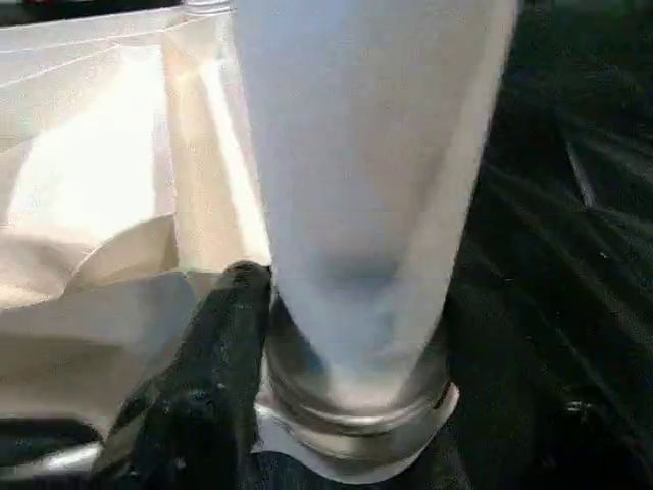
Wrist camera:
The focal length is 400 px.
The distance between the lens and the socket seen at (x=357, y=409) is 103 mm.
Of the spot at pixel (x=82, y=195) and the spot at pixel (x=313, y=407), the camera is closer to the spot at pixel (x=313, y=407).
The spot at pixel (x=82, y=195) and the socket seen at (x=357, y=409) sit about 293 mm from each other.
